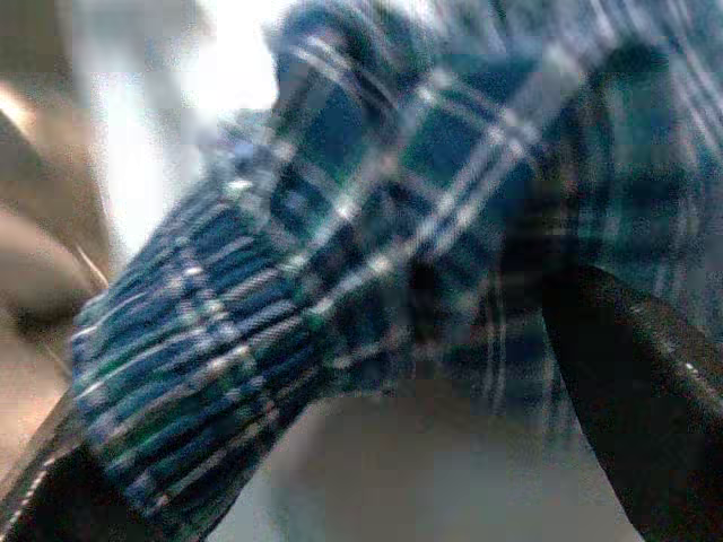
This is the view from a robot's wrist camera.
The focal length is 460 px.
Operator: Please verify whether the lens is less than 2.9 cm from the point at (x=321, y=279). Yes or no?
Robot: no
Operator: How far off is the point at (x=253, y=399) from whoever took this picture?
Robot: approx. 6.8 cm
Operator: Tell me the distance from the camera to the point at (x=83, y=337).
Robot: approx. 6.4 cm
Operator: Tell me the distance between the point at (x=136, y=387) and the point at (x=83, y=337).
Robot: approx. 1.1 cm
